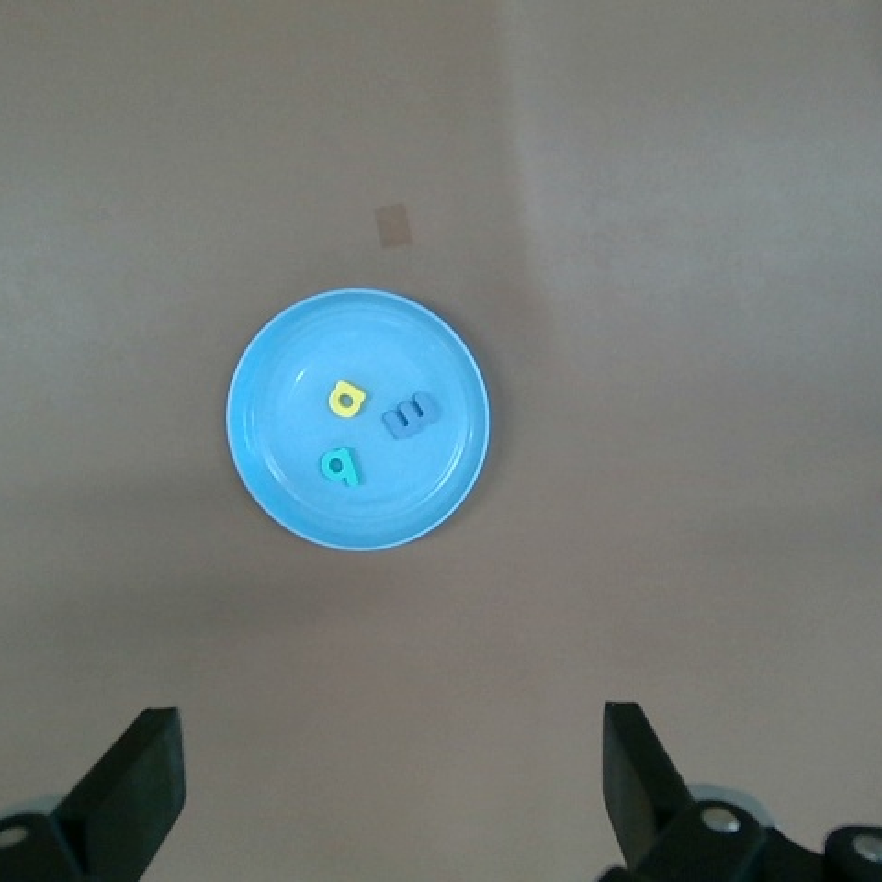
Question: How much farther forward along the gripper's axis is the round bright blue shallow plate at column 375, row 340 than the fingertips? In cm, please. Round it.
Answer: The round bright blue shallow plate at column 375, row 340 is 39 cm ahead.

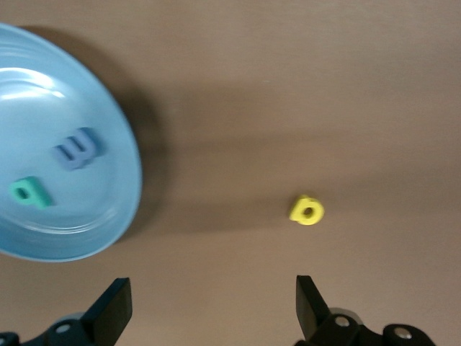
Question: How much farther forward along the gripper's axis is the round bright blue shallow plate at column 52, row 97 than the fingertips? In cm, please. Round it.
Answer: The round bright blue shallow plate at column 52, row 97 is 7 cm ahead.

